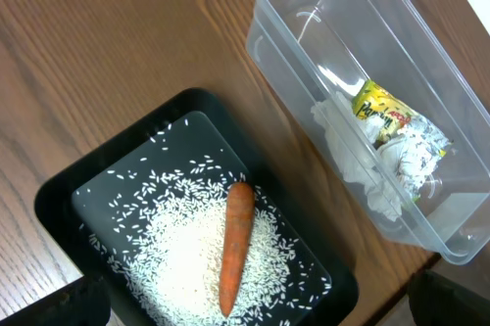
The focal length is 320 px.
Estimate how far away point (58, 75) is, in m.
0.310
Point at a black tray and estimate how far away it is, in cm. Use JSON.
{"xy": [64, 196], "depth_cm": 29.4}
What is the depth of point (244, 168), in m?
0.341
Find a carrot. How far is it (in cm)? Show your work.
Location: (235, 245)
Edge pixels: (229, 315), (243, 180)
Apparent span = √((243 − 229)² + (315 − 180)²) = 136 px
Physical span ≈ 13.2 cm
Distance = focal length × physical span / apparent span = 320 × 13.2 / 136 = 31.1 cm
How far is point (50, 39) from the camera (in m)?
0.312
